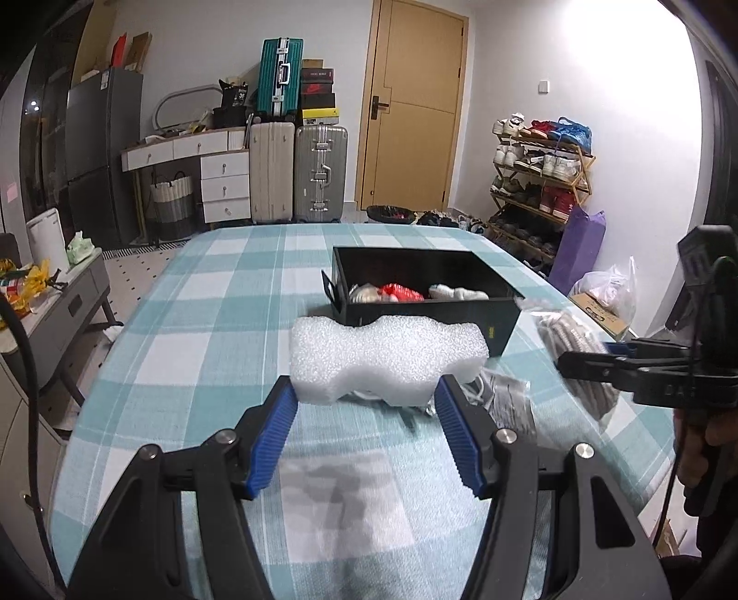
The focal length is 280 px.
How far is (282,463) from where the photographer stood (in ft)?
0.55

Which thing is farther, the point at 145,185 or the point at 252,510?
the point at 145,185

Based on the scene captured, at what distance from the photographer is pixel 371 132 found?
2.06 metres

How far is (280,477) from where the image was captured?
0.16 m

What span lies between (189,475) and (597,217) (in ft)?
5.62

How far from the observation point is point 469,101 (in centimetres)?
201.0

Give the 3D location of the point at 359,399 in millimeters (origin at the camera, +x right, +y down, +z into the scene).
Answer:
(-7, 76, 225)

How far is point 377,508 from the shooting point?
0.15 meters

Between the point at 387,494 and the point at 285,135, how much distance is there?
1909mm

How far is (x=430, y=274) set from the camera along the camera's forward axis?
34.5cm

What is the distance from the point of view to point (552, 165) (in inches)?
44.80

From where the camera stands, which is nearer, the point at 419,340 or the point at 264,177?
the point at 419,340

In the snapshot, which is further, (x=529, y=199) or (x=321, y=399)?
(x=529, y=199)

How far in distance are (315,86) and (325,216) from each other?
3.222 ft

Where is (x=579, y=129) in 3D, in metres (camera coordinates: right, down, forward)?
(1.134, -0.948, 0.963)

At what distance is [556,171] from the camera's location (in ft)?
3.68

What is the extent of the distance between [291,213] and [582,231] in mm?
1791

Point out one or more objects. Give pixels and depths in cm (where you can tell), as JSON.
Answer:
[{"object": "black box", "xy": [425, 296]}, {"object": "checked table", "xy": [185, 333], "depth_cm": 26.4}, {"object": "grey cabinet", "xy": [60, 300]}, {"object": "small packet", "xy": [508, 397], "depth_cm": 22.8}, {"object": "white foam block", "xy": [388, 358], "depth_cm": 11.8}, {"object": "shoe rack", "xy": [540, 171], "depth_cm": 122.2}]
